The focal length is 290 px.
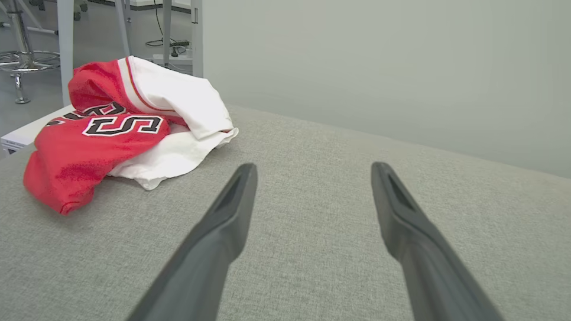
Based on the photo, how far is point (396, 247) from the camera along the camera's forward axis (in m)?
0.079

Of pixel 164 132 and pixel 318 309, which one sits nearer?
pixel 318 309

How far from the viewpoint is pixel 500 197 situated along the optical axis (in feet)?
1.149

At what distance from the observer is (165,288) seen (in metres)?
0.065

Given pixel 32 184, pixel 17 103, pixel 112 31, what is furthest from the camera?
pixel 112 31

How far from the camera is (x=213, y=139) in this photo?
0.325 metres

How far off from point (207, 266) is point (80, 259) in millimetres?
212

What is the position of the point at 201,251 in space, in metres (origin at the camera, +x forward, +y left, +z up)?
(0.073, 0.020, -0.022)

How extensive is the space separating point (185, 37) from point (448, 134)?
1933mm

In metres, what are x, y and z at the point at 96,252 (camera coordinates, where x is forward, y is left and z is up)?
(0.231, 0.147, -0.072)

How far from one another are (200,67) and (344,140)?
0.487 meters

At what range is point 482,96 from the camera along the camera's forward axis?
59.4cm

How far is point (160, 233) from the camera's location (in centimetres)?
25.0

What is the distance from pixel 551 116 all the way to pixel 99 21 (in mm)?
2871

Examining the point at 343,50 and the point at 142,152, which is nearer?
the point at 142,152

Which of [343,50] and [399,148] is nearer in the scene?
[399,148]

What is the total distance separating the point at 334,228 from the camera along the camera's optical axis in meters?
0.273

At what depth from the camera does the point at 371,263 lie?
0.247 m

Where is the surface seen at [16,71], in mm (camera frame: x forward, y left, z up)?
(1122, 1042, 346)

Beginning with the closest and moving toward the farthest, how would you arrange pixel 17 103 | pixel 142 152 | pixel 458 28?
pixel 142 152
pixel 458 28
pixel 17 103

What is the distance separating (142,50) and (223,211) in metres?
2.075

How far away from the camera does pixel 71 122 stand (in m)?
0.292

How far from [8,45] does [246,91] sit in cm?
145.3
